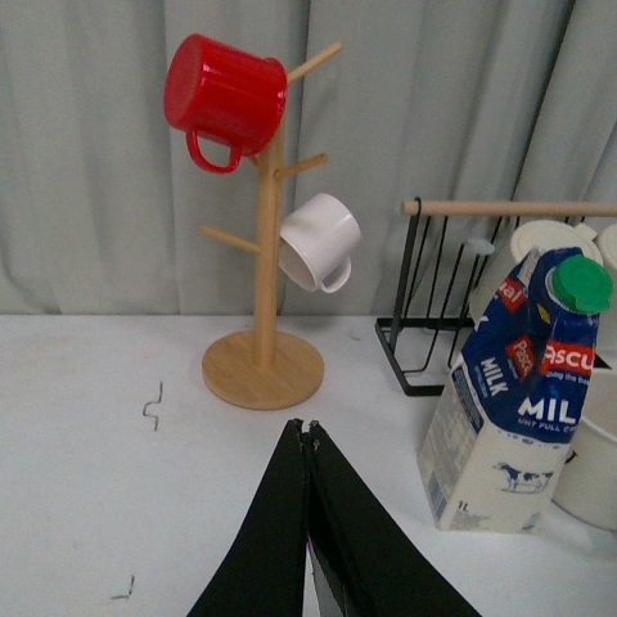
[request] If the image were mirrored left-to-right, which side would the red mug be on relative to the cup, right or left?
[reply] right
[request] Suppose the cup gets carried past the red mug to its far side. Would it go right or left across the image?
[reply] left
